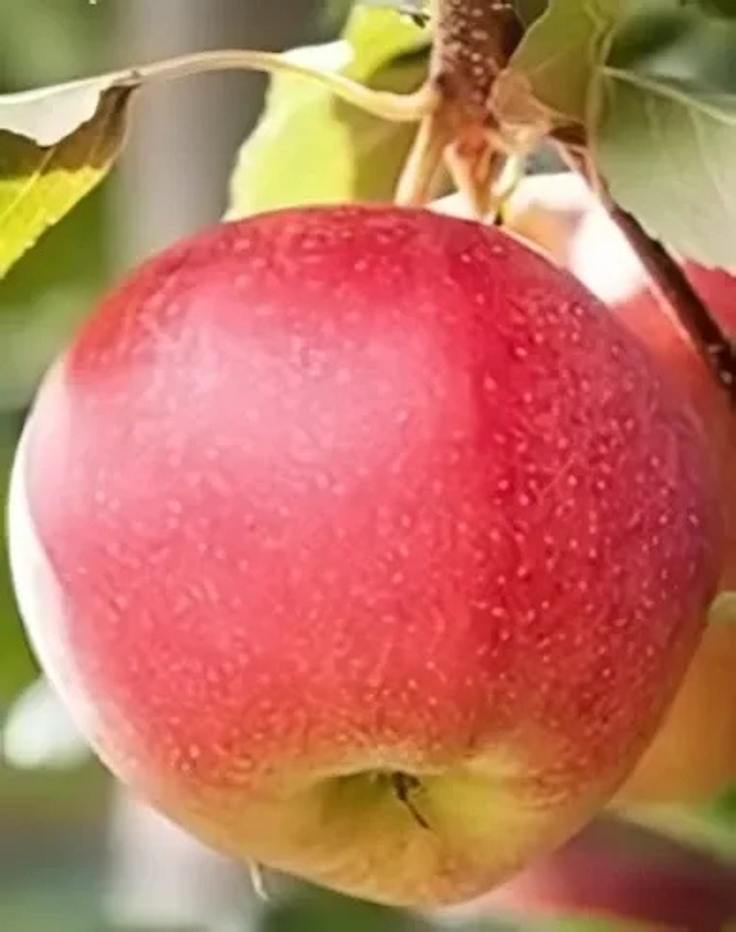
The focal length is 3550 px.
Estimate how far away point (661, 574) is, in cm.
37.1
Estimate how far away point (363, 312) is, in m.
0.369
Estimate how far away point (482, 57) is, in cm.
40.2
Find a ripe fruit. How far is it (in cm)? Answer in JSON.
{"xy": [367, 548], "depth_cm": 35.8}
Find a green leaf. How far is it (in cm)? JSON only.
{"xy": [329, 127], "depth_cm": 45.0}
